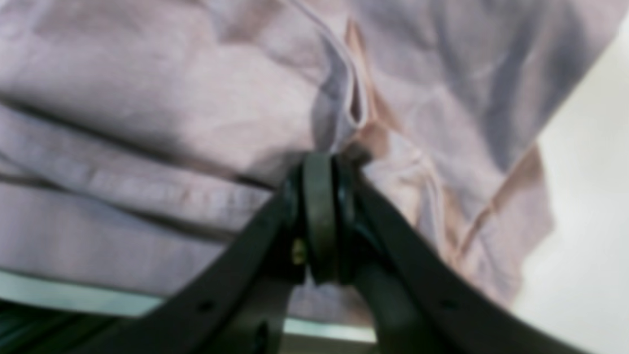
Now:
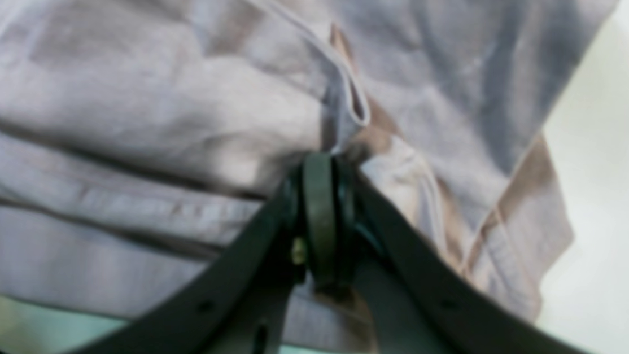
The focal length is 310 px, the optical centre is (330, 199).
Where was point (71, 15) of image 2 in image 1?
out of view
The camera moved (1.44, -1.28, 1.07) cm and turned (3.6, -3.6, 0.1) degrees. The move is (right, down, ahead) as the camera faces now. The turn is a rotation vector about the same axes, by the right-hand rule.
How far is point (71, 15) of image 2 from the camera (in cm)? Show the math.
Match in image 1: out of view, so can't triangulate
Depth ≈ 10.8 cm
